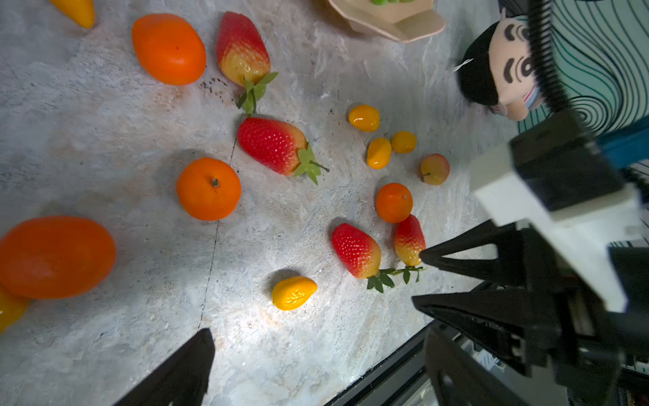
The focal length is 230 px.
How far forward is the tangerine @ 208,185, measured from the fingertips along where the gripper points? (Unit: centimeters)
8.0 cm

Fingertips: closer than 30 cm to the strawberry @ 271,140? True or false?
true

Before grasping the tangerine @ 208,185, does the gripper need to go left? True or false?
true

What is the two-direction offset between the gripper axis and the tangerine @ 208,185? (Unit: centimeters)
7.4 cm left, then 3.2 cm up

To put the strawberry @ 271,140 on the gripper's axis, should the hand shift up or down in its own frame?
up

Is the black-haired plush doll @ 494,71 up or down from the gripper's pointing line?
up

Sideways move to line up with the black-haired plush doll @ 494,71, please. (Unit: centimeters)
26.0 cm right

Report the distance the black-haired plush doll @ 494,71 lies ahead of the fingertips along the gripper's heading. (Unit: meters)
0.324 m

